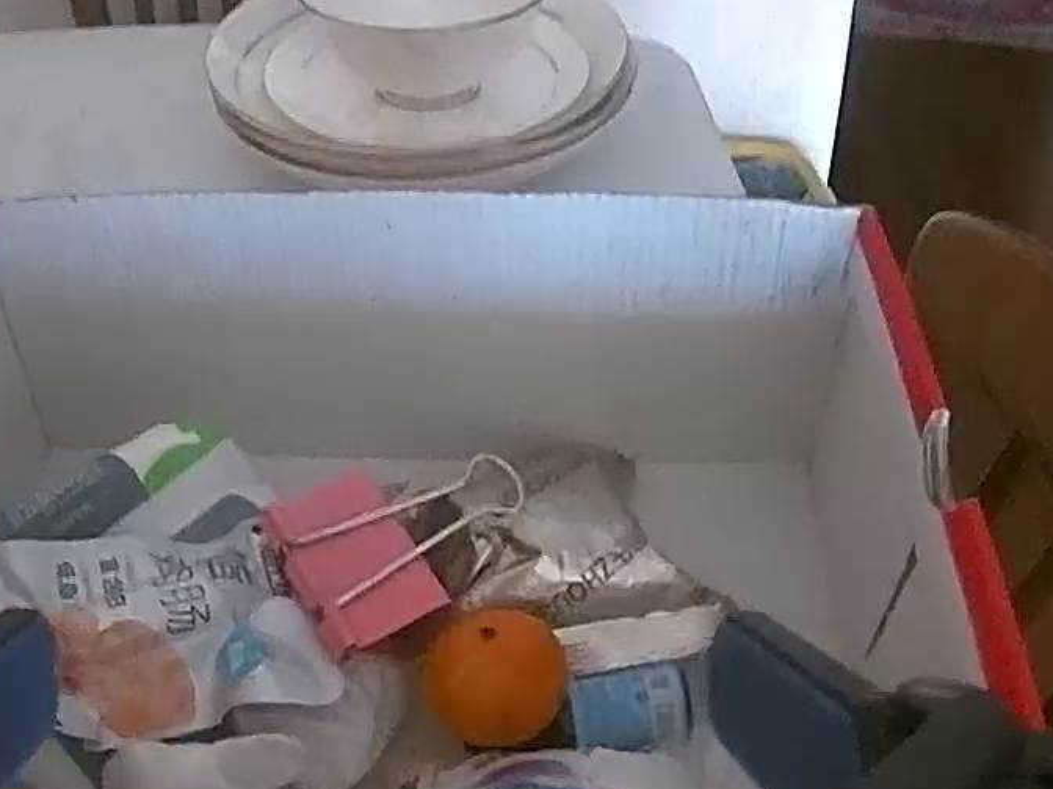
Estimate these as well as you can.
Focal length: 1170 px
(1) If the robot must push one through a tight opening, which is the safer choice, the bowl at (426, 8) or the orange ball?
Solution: The orange ball.
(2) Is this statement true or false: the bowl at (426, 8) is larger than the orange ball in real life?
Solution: True.
